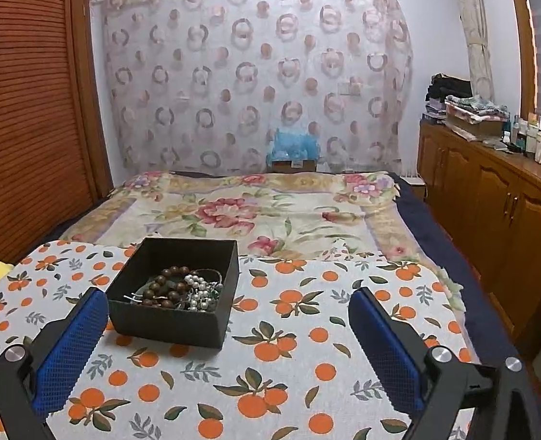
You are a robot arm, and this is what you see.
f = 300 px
[request] the point at (x=471, y=323) further from lens than the point at (x=463, y=111)
Yes or no?
[reply] no
[request] the point at (x=173, y=117) further from lens than the point at (x=304, y=39)
Yes or no?
[reply] yes
[request] the point at (x=349, y=378) further from lens than the point at (x=236, y=163)
Yes or no?
[reply] no
[request] What depth does the camera see the point at (x=254, y=102) at in cm?
[reply] ~202 centimetres
[request] What is the true 3D distance from the point at (x=349, y=378) to the point at (x=463, y=111) in cm?
[reply] ~169 centimetres
[request] What's the length of the vector from the point at (x=236, y=163) to the point at (x=173, y=117) in cm?
[reply] ~60 centimetres
[request] Please determine how far apart the point at (x=471, y=323) and the point at (x=304, y=39) are. Use cm.
[reply] ~194 centimetres
